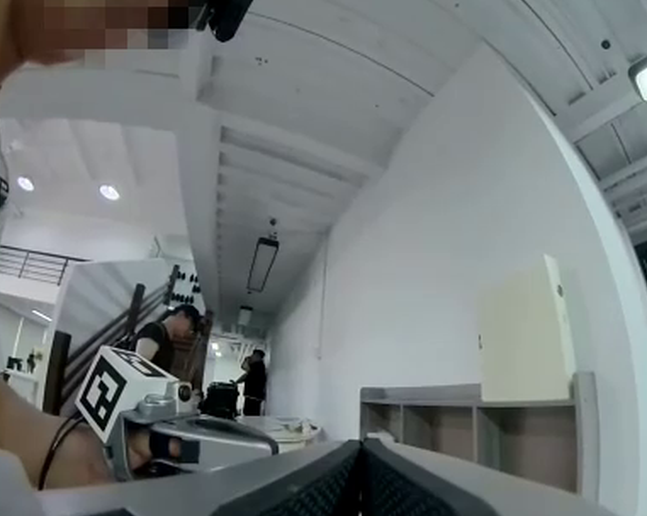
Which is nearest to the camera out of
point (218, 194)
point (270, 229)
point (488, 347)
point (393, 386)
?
point (488, 347)

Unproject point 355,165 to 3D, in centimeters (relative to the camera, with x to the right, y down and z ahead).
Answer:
(20.7, -63.9, 176.4)

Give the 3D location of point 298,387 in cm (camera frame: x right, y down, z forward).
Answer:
(-30.9, 136.7, 252.4)

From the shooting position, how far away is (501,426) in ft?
1.577

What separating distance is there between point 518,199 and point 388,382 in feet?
3.108

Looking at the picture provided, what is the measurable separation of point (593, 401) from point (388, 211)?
1410 mm

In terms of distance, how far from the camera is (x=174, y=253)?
782.3cm

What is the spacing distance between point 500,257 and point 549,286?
0.963ft

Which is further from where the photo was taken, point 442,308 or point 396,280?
point 396,280

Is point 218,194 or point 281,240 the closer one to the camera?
point 218,194

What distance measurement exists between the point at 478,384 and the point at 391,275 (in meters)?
0.771

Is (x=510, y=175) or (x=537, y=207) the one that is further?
(x=510, y=175)

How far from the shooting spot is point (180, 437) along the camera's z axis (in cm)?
16.7

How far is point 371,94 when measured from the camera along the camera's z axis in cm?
150.5

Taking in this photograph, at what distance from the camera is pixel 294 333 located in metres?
3.174

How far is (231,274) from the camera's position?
382.7 cm

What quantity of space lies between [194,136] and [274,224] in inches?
51.04

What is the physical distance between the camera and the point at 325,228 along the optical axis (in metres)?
2.753

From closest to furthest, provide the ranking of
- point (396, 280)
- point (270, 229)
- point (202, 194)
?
point (396, 280), point (202, 194), point (270, 229)

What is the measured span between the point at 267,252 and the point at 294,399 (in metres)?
1.609

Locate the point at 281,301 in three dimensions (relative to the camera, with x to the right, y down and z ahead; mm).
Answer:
(-746, 732, 4438)

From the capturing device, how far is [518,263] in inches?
24.91

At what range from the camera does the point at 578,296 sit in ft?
1.422
